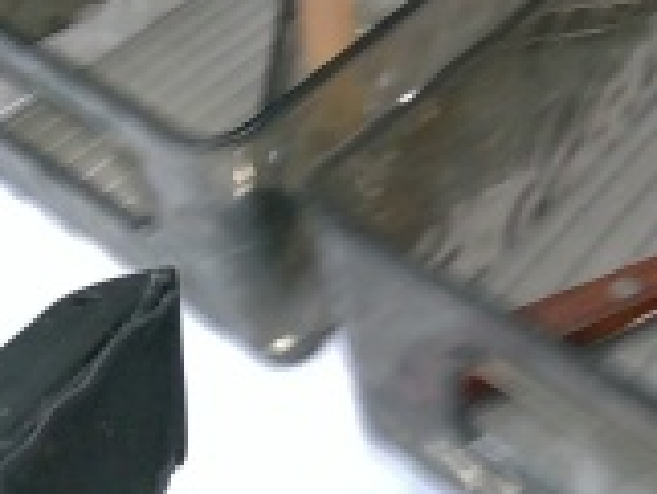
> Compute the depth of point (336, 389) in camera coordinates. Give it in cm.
22
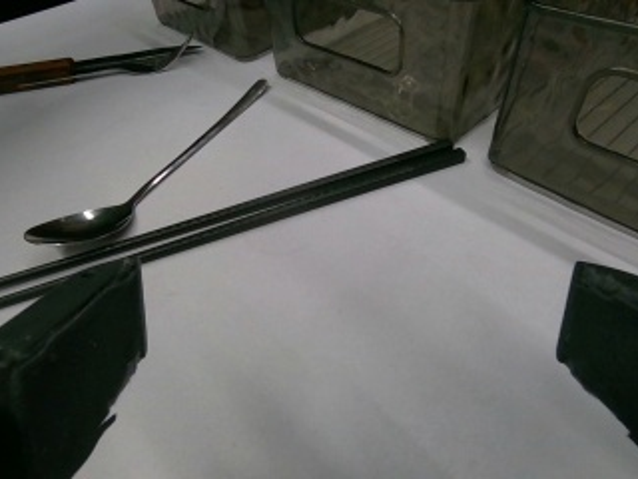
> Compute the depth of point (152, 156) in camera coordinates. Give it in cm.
26
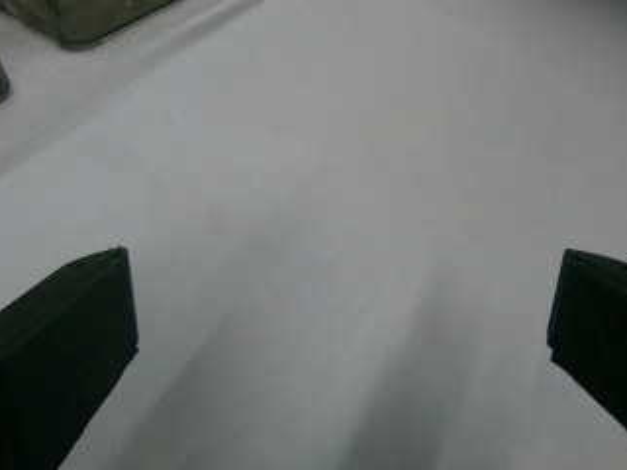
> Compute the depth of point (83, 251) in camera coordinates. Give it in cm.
13
